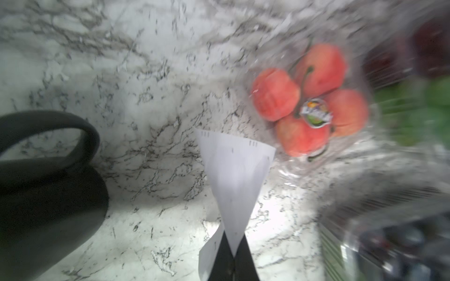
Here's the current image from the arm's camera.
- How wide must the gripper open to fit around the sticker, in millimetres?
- Looks like 20 mm.
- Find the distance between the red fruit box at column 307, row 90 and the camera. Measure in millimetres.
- It's 125 mm away.
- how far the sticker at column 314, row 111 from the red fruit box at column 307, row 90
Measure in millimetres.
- Somewhere around 18 mm.
